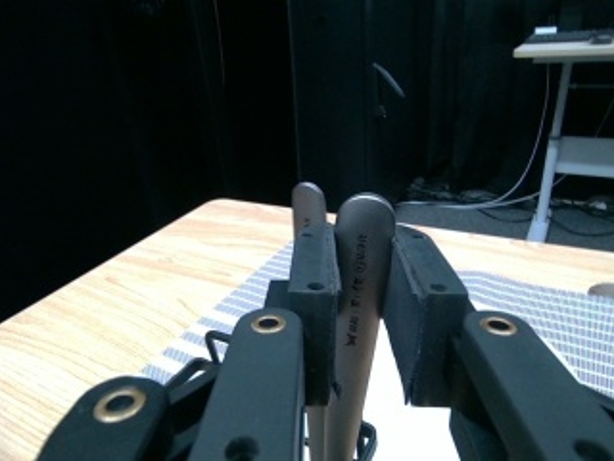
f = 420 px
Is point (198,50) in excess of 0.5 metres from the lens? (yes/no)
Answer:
yes
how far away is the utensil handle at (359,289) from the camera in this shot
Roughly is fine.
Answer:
0.1 metres
